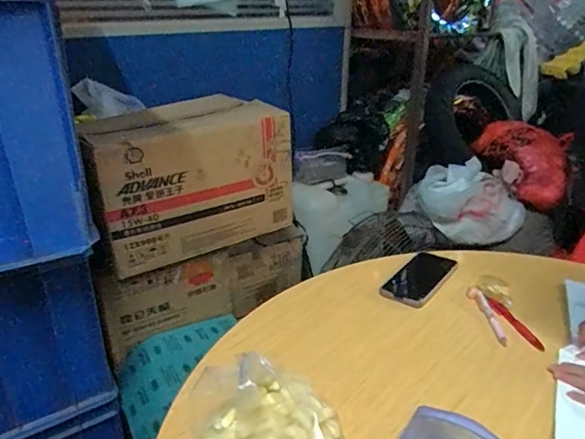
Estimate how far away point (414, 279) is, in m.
0.830
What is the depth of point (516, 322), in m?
0.701
